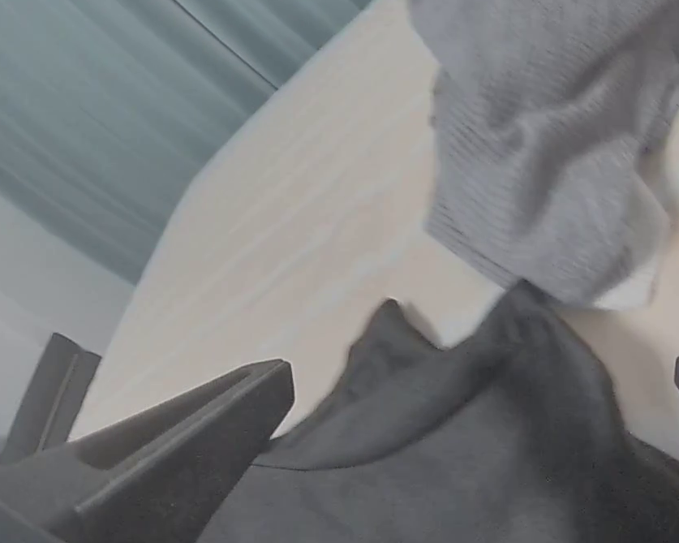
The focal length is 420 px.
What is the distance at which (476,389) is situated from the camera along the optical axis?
13.4 centimetres

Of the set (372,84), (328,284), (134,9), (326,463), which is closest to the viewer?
(326,463)

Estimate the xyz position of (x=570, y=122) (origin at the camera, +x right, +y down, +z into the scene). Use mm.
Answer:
(68, -43, 107)

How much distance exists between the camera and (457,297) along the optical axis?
0.187 meters

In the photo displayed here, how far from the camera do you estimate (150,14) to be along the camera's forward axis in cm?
129.1

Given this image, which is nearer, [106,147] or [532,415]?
[532,415]

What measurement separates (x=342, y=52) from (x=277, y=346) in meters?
0.644

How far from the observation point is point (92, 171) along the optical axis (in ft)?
6.294

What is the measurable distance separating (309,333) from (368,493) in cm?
13.8

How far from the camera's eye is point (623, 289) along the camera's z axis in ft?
0.386

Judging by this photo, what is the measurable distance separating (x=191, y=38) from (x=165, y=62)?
159 millimetres

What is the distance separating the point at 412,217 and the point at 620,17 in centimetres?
16.3

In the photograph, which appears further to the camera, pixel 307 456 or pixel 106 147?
pixel 106 147

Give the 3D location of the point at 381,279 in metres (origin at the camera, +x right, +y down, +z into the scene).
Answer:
(0.024, 0.005, 0.246)

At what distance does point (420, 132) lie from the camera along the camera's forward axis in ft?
0.985

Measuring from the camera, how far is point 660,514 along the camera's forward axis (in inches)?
2.93

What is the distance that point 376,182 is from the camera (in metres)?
0.315

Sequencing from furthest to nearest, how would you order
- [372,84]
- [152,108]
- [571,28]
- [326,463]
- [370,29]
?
[152,108], [370,29], [372,84], [326,463], [571,28]

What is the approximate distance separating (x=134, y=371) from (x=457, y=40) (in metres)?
0.674

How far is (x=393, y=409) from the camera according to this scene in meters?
0.161

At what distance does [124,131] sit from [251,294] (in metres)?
1.652

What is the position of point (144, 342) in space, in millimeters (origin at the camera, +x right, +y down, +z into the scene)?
(-312, 120, 696)

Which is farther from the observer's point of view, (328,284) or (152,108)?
(152,108)
